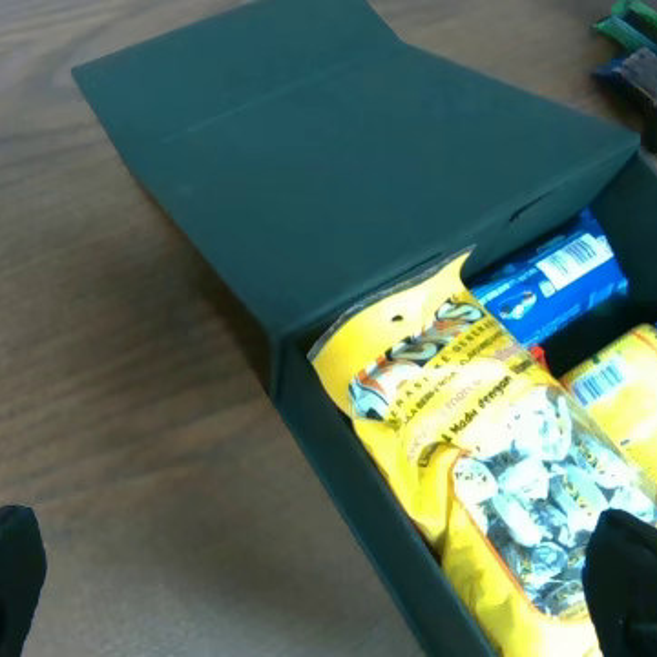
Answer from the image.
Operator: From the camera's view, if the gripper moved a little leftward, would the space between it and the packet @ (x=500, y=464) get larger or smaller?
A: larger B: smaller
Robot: A
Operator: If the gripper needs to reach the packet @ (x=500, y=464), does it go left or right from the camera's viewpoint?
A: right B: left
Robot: A
